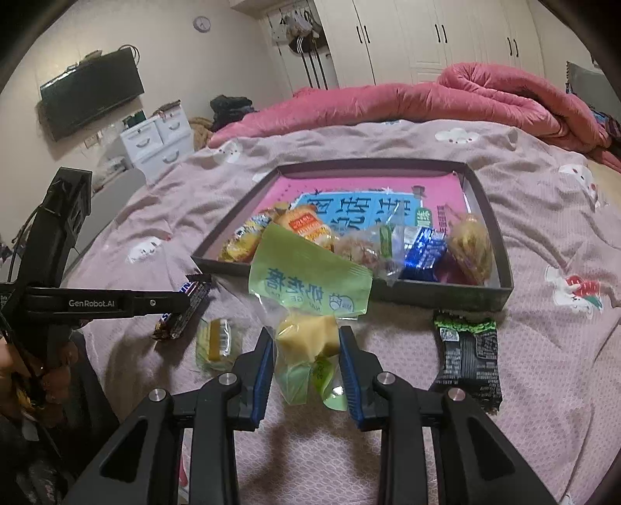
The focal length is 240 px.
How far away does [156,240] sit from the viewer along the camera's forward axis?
0.372 meters

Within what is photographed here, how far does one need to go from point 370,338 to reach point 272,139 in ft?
1.712

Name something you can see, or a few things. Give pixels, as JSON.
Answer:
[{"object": "green-and-clear pastry bag", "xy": [307, 307]}]

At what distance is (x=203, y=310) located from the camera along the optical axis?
218mm

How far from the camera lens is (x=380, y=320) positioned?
17.1 centimetres

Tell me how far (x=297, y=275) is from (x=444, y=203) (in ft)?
0.720

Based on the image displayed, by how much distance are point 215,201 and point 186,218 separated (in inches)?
2.32

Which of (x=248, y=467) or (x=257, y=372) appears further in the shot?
(x=248, y=467)

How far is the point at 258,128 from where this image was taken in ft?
2.124

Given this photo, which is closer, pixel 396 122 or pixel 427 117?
pixel 396 122

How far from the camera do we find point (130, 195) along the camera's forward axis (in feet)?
3.358

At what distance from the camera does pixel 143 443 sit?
0.042m

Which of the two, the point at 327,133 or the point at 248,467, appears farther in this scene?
the point at 327,133

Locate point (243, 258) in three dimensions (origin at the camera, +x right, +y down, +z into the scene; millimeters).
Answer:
(-66, -13, 241)

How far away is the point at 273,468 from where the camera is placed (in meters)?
0.106

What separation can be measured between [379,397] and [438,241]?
0.480 feet

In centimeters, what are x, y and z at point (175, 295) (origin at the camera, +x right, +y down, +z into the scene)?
(-11.4, 2.0, 18.2)

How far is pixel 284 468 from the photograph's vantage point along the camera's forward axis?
0.346ft
